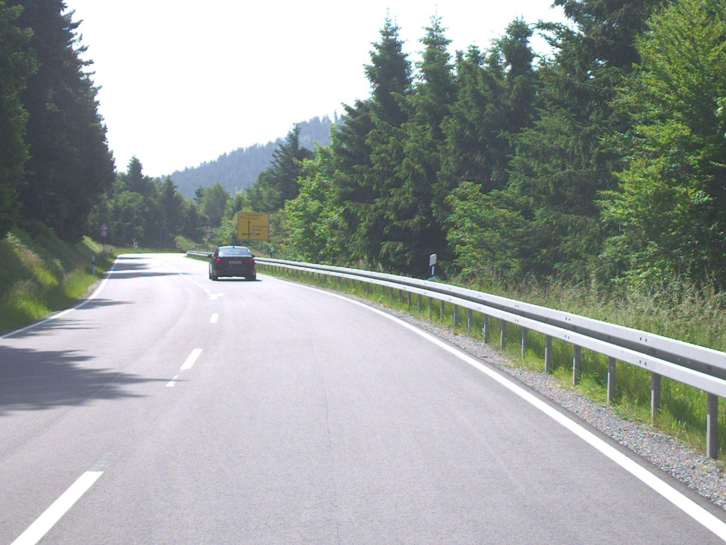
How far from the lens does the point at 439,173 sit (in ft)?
248

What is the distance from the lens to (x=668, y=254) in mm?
33287

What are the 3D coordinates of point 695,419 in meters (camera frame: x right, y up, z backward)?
(2.69, -1.18, -13.27)

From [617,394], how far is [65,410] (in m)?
5.43

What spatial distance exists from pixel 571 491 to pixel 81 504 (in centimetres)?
296

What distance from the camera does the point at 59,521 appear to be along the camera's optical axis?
9106 mm

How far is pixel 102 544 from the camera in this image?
27.7 ft

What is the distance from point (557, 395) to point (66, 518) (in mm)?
8457

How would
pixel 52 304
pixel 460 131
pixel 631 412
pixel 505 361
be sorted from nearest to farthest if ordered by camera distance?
pixel 631 412 < pixel 505 361 < pixel 52 304 < pixel 460 131

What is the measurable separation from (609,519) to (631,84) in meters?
33.2

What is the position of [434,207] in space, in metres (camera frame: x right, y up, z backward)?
(3.26, 2.96, -75.09)

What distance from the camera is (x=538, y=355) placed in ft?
70.8

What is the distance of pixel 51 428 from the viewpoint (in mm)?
13685

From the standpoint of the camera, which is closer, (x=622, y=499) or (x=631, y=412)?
(x=622, y=499)

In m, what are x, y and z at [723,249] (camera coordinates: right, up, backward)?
(7.42, 0.47, -33.73)

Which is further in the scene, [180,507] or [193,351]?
[193,351]

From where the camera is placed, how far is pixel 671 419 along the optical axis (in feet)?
44.7

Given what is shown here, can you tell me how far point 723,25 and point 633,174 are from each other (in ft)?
19.7

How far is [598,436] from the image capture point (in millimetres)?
13040

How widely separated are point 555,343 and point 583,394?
446cm

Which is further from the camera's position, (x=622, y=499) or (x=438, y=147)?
(x=438, y=147)

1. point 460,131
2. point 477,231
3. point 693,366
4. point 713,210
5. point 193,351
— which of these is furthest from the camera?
point 460,131

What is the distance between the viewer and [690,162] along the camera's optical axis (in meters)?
33.2
